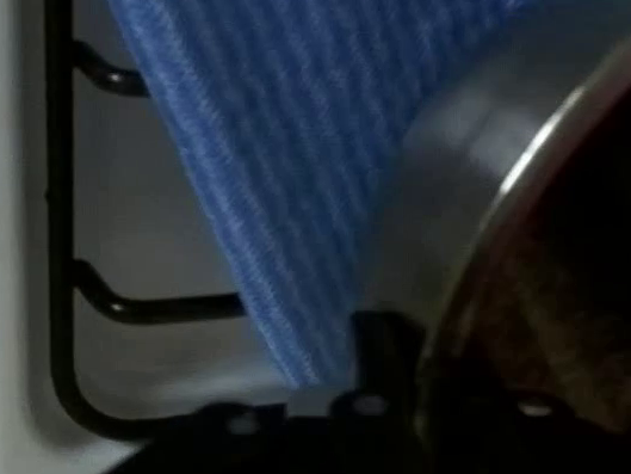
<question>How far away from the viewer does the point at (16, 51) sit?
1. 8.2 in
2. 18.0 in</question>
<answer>1</answer>
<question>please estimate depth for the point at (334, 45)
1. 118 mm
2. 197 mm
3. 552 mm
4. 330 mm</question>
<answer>2</answer>
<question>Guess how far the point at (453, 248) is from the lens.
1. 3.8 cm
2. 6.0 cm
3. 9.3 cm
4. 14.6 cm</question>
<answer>4</answer>
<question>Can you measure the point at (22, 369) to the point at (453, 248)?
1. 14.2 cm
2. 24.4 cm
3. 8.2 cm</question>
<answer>1</answer>
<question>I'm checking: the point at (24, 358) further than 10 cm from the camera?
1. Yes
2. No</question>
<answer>1</answer>
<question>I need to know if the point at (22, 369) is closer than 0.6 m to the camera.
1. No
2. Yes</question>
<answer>2</answer>
